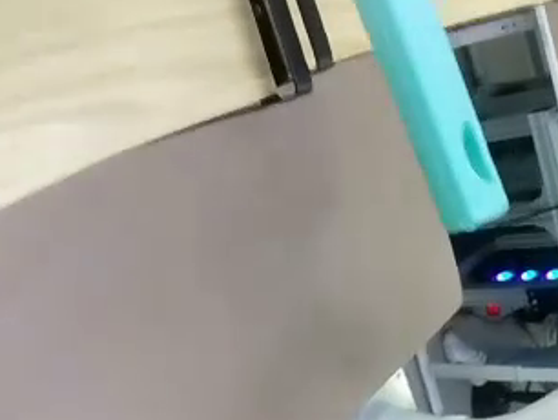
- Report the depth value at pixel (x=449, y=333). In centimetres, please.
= 257.6
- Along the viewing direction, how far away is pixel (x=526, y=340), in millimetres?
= 2631
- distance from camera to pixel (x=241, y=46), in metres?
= 0.287
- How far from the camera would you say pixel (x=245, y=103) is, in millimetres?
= 285
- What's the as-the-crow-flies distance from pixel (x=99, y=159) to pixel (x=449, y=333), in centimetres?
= 251.2
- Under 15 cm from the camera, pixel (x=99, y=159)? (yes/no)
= no
